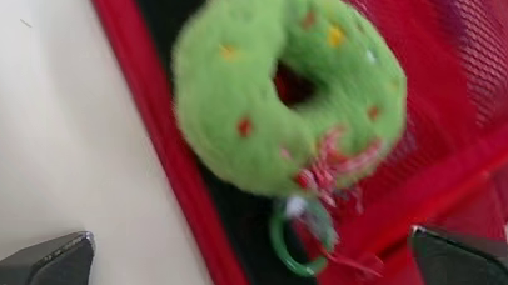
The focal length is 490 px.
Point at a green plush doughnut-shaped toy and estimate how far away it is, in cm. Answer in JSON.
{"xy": [310, 148], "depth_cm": 11.1}
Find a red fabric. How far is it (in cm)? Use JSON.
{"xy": [469, 10], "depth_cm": 22.2}
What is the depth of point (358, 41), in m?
0.123
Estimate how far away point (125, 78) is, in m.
0.111
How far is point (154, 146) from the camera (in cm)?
11.2
